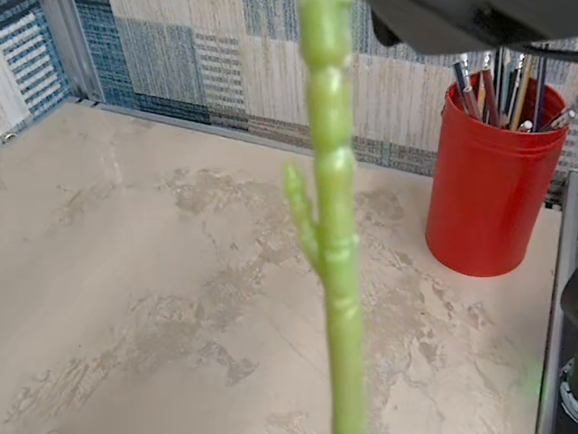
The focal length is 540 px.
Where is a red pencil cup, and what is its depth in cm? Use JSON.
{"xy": [497, 165], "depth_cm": 46.7}
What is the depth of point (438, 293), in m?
0.54
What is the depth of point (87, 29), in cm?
81.4
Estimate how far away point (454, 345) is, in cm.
49.9
